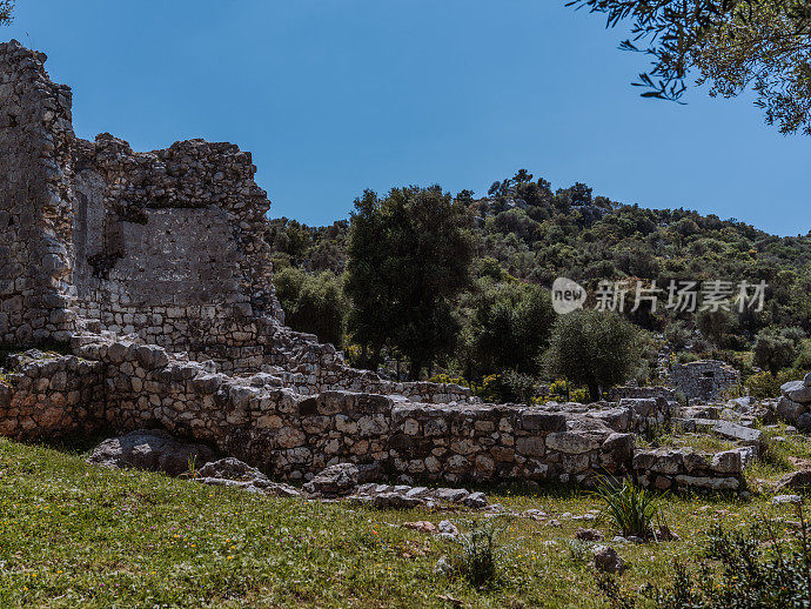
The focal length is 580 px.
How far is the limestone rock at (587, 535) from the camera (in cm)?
671.5
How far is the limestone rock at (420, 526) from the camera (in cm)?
659.0
